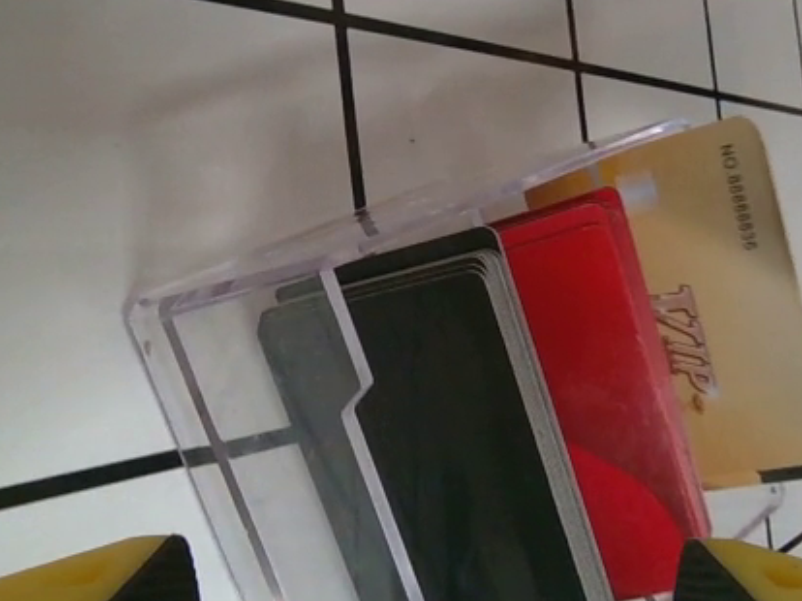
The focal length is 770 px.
Relative to the tan card @ (748,309), is a leftward gripper move in the camera view a move away from or toward it? Return JSON.
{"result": "away from"}
Were the black card @ (448,464) swapped with the red card @ (613,367), would the black card @ (448,464) move toward the left side of the frame? Return JSON.
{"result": "no"}
Tapping the tan card @ (748,309) on its left side as the camera sees it: will that move the tan card @ (748,309) away from the red card @ (613,367)? Return JSON.
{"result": "yes"}
Turn the image a quarter turn anticlockwise: which of the red card @ (613,367) or the black card @ (448,464) is then nearer the right-hand edge? Return JSON.
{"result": "the black card"}
Of right or left, which half of the picture contains the part of the small rack @ (225,406)? Return JSON.
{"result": "left"}
